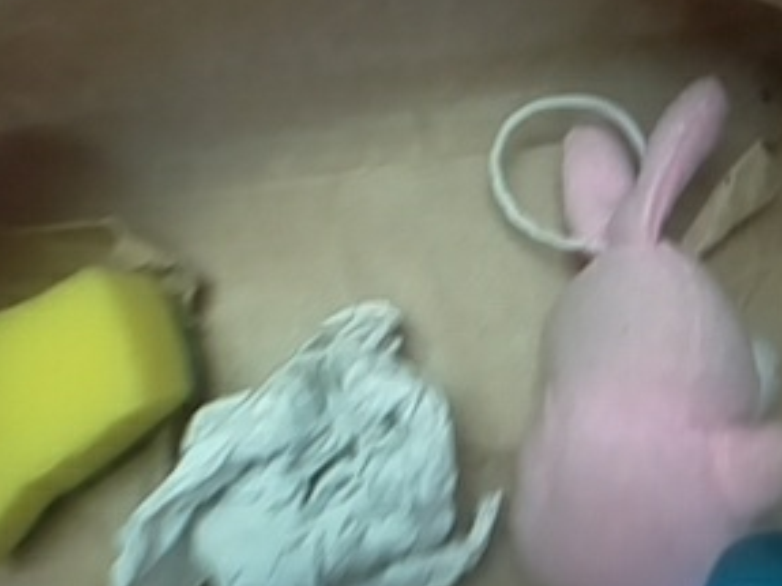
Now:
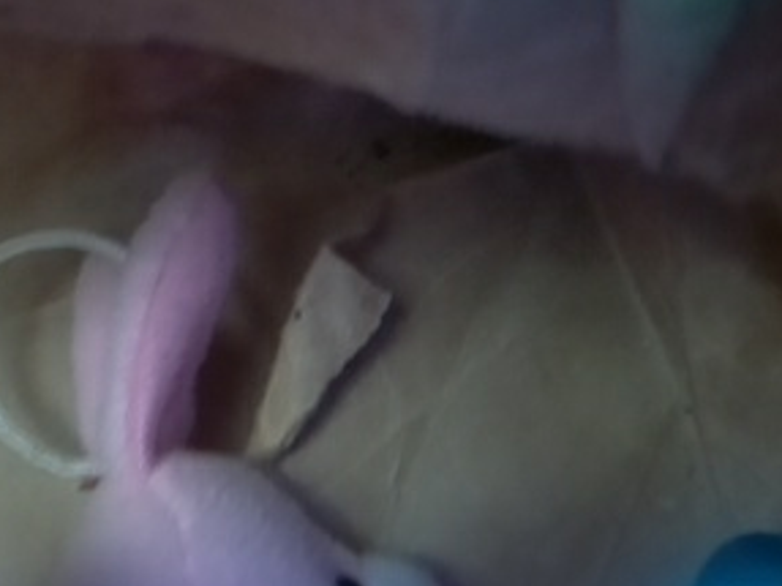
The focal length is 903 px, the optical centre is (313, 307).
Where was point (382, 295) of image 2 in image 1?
[776, 182]
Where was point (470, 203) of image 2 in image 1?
out of view
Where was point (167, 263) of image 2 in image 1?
[689, 125]
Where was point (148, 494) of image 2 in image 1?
[653, 253]
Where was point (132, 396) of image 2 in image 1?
[653, 196]
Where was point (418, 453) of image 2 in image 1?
[758, 292]
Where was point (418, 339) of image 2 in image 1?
[773, 220]
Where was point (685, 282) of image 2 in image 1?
out of view
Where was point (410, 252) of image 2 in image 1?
[780, 164]
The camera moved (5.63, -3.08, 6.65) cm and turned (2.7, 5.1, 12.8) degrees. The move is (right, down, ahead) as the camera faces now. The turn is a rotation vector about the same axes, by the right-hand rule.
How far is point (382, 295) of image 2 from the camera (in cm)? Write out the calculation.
Same point in image 1: (776, 182)
Lens distortion: too large to triangulate
Estimated depth ≈ 10.3 cm
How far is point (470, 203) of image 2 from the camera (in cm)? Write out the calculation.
Same point in image 1: out of view, so can't triangulate
Estimated depth ≈ 11.8 cm
